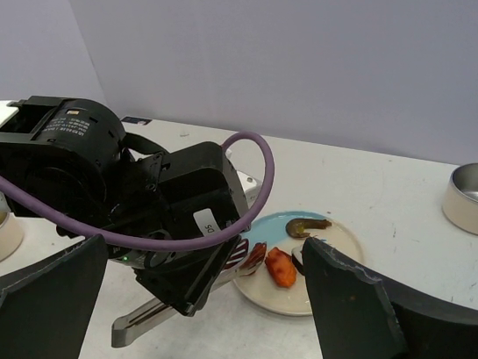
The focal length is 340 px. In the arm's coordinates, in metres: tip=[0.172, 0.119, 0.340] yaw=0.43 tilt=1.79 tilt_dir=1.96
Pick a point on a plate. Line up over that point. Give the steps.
Plate: pixel (290, 302)
Going straight down, the gripper lands: below the image
Error right in the image ~ 0.057 m
Error up in the image ~ 0.192 m
Image right, in the arm's axes = (cos(yaw), sin(yaw)) = (cos(0.43), sin(0.43)) = (0.909, 0.417)
Image up, in the arm's axes = (-sin(yaw), cos(yaw)) = (-0.417, 0.909)
Move = error right * image right + error up * image up = 0.057 * (0.909, 0.417) + 0.192 * (-0.417, 0.909) = (-0.028, 0.198) m
Target = tip + move = (0.172, 0.119) + (-0.028, 0.198) = (0.144, 0.317) m
Distance to move = sqrt((-0.028)**2 + 0.198**2) = 0.200 m
Lined up before moving (within 0.02 m)? 0.200 >= 0.02, so no
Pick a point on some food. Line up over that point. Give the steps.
Food: pixel (279, 263)
Going straight down, the gripper lands: below the image
Error right in the image ~ 0.049 m
Error up in the image ~ 0.245 m
Image right, in the arm's axes = (cos(yaw), sin(yaw)) = (cos(0.43), sin(0.43)) = (0.909, 0.417)
Image up, in the arm's axes = (-sin(yaw), cos(yaw)) = (-0.417, 0.909)
Move = error right * image right + error up * image up = 0.049 * (0.909, 0.417) + 0.245 * (-0.417, 0.909) = (-0.058, 0.243) m
Target = tip + move = (0.172, 0.119) + (-0.058, 0.243) = (0.114, 0.362) m
Distance to move = sqrt((-0.058)**2 + 0.243**2) = 0.250 m
Lined up before moving (within 0.02 m)? 0.250 >= 0.02, so no
